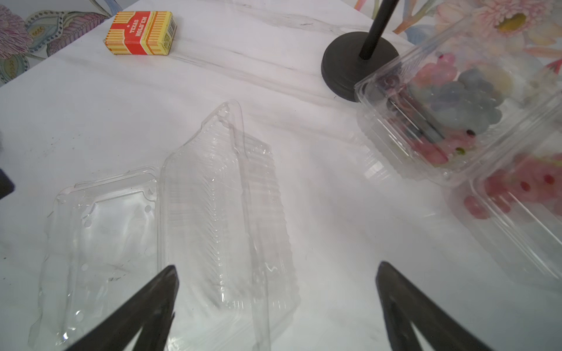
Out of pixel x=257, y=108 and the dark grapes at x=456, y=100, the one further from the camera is pixel x=257, y=108.
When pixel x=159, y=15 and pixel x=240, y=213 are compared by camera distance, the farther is pixel x=159, y=15.
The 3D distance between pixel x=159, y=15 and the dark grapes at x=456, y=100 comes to 42 cm.
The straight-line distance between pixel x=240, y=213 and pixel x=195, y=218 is 5 cm.
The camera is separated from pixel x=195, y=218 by 23 cm.
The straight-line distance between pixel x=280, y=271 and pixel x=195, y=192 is 13 cm.
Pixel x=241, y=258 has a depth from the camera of 22 cm.
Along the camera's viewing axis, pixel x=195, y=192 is 24 cm out.
